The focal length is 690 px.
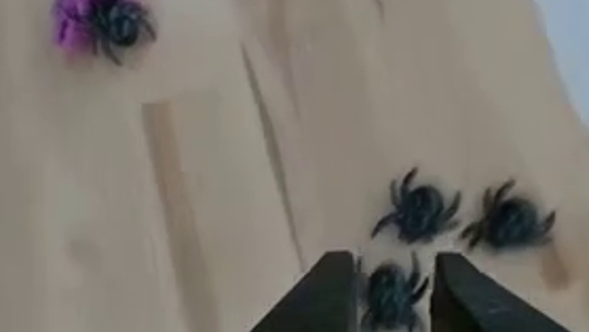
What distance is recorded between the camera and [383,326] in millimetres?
227

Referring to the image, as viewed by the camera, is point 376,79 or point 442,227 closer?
point 442,227

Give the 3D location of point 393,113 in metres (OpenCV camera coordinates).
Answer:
(0.037, -0.019, 0.250)

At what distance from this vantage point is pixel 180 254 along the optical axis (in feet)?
0.81

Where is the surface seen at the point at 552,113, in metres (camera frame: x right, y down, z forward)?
(0.092, -0.019, 0.240)

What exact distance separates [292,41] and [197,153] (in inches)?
2.20

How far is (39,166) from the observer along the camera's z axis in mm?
268

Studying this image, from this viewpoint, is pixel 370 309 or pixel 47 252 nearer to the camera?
pixel 370 309

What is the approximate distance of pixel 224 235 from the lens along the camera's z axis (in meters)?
0.25

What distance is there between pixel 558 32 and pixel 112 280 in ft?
0.61

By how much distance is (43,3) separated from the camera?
290 mm

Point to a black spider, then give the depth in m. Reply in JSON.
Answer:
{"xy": [393, 301], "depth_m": 0.229}

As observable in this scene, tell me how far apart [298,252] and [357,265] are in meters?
0.02

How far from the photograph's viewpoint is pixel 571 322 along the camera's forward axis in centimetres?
21.8

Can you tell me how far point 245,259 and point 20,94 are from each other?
0.379 ft

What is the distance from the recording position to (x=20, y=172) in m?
0.27

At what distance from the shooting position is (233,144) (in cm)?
25.7

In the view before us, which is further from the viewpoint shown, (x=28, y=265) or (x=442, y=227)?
(x=28, y=265)
